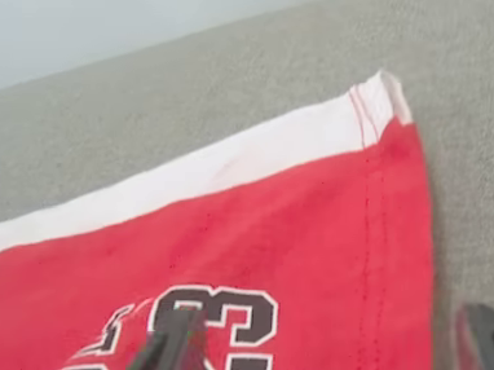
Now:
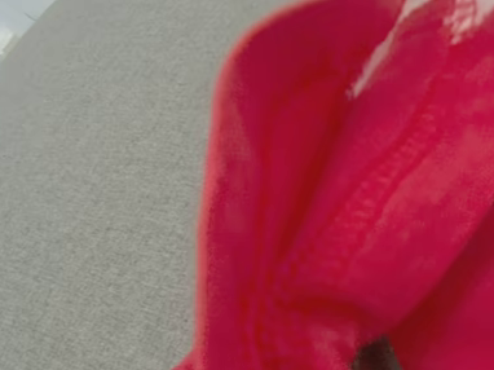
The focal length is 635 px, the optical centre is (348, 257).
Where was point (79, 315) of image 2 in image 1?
out of view
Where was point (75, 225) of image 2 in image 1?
out of view
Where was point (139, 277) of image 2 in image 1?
out of view
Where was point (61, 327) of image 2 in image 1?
out of view
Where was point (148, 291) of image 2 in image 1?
out of view
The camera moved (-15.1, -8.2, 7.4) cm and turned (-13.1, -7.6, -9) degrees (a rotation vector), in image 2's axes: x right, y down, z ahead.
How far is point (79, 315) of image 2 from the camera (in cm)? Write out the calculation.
Same point in image 1: out of view, so can't triangulate
Estimated depth ≈ 24.4 cm
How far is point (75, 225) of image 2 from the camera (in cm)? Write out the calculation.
Same point in image 1: out of view, so can't triangulate
Estimated depth ≈ 27.6 cm
